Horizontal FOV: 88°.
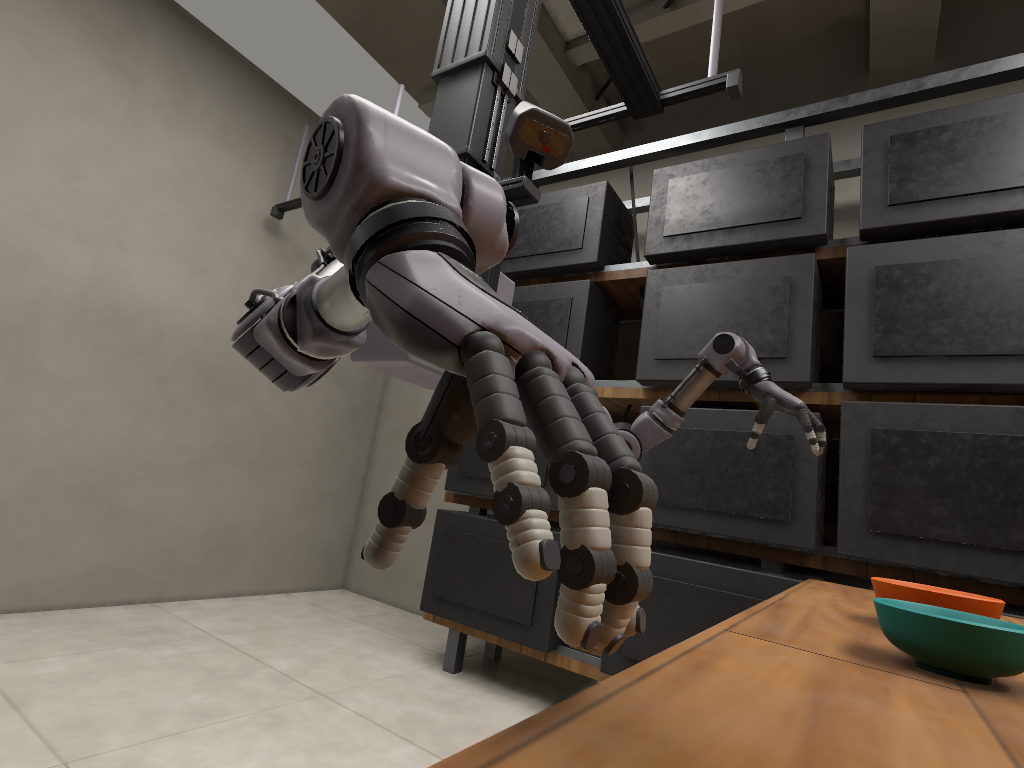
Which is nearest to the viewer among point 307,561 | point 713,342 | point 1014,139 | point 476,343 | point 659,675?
point 476,343

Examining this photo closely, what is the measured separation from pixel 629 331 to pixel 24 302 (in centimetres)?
312.1

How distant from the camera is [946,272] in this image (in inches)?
71.87

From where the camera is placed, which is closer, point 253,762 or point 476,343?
point 476,343

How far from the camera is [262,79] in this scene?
344.9 centimetres

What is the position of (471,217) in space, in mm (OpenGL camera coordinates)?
(-24, 100, -320)

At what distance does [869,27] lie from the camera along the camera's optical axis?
2.72 m

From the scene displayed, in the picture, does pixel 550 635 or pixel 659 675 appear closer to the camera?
pixel 659 675

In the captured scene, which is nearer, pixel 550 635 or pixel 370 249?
pixel 370 249

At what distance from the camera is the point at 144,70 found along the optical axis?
2.89 meters

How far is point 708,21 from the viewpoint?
2.83m

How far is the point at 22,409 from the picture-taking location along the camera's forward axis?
8.186 ft

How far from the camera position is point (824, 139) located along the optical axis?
217.6cm

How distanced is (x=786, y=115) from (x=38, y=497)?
3.88 meters

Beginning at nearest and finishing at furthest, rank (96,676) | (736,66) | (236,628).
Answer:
(96,676)
(236,628)
(736,66)

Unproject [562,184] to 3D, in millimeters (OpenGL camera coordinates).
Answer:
(370, 1461, -3902)

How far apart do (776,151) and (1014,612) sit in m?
1.85

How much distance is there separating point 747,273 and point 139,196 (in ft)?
10.22

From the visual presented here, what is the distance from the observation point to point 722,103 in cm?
335.9

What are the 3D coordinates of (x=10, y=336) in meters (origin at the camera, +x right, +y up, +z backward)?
(-2.312, 0.219, -2.456)

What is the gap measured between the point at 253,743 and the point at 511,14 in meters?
2.18

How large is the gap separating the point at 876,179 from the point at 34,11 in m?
3.80

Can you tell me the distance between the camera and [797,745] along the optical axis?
0.18 meters
